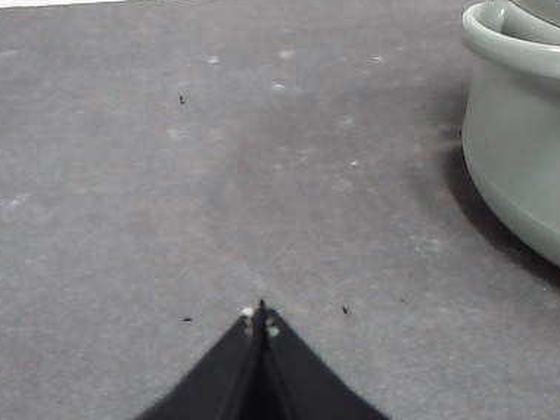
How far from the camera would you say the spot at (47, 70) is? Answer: 56.9cm
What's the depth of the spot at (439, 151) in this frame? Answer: 43.8cm
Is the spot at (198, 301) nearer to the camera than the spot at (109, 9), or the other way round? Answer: The spot at (198, 301)
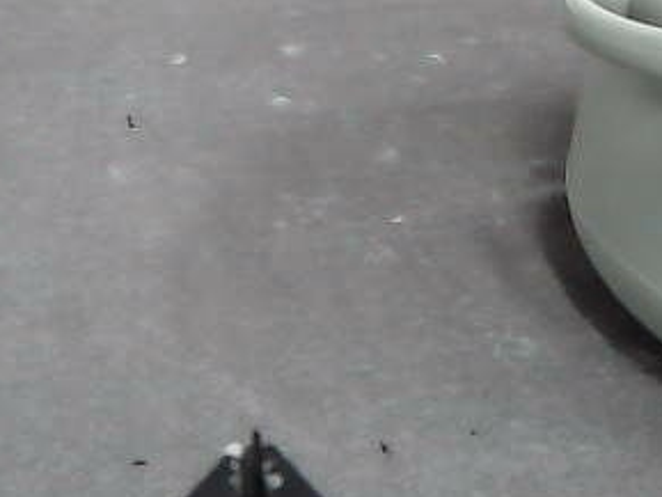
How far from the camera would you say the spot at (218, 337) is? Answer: 35.7cm
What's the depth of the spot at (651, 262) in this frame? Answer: 31.6cm
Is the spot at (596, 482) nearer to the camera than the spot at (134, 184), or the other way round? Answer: The spot at (596, 482)
